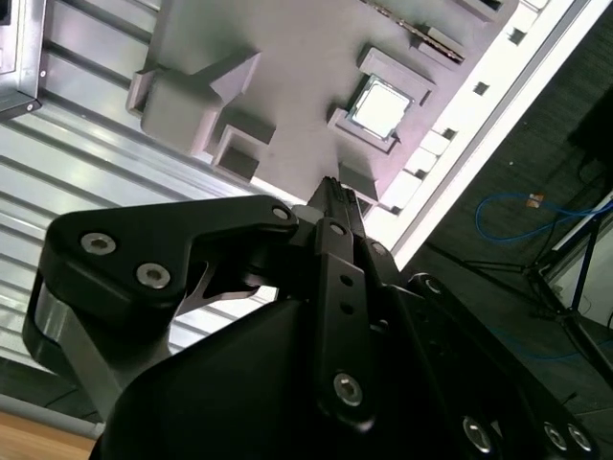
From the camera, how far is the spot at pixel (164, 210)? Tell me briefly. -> 92 mm.
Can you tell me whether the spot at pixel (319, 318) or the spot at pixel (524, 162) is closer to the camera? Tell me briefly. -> The spot at pixel (319, 318) is closest.
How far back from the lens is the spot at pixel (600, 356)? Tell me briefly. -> Depth: 944 mm.
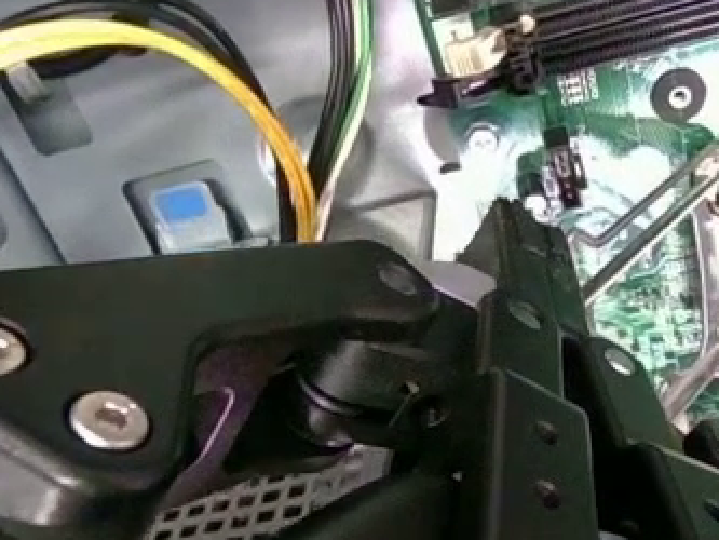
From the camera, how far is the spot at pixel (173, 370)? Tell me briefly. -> 82 mm.
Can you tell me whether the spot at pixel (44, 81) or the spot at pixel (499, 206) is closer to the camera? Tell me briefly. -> The spot at pixel (499, 206) is closest.
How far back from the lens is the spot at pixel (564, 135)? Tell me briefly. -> Depth: 186 mm.
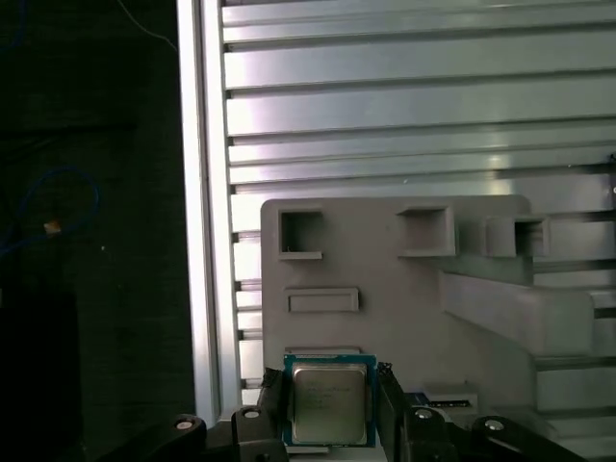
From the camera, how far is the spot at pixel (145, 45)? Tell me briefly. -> 1184 mm.
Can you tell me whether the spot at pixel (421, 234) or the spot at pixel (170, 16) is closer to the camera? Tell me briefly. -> The spot at pixel (421, 234) is closest.
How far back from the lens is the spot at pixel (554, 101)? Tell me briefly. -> Depth: 315 mm.
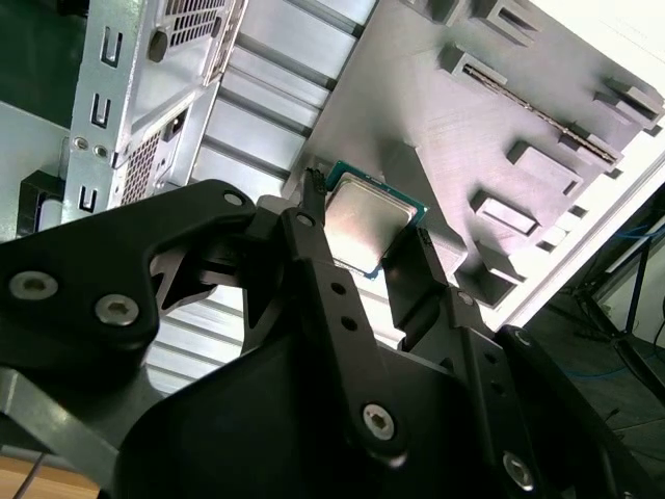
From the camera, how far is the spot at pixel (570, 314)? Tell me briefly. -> 1462 mm.
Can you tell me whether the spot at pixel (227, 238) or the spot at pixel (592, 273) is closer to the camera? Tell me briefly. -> The spot at pixel (227, 238) is closest.
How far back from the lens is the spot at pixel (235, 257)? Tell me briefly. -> Depth: 109 mm.
